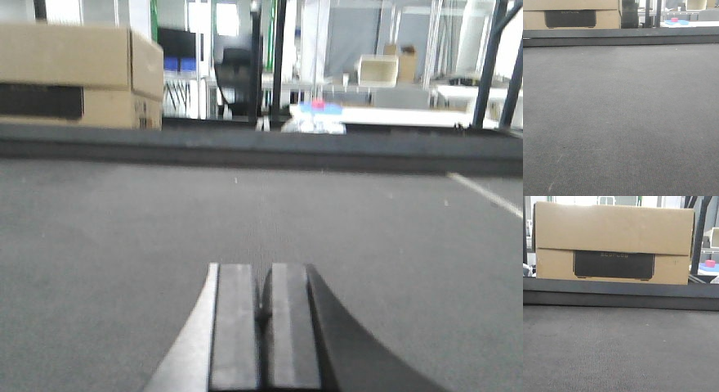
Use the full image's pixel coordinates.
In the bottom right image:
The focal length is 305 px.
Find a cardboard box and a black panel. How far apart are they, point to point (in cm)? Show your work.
Cardboard box: at (613, 243), depth ~ 95.9 cm
Black panel: at (613, 263), depth ~ 97.7 cm
Difference across the image ~ 5.8 cm
Depth difference = 97.7 - 95.9 = 1.8 cm
Total distance = sqrt(difference across the image**2 + depth difference**2) = sqrt(5.8**2 + 1.8**2) = 6.1 cm
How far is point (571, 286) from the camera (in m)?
0.933
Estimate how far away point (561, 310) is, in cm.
89.2
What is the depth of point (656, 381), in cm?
49.2
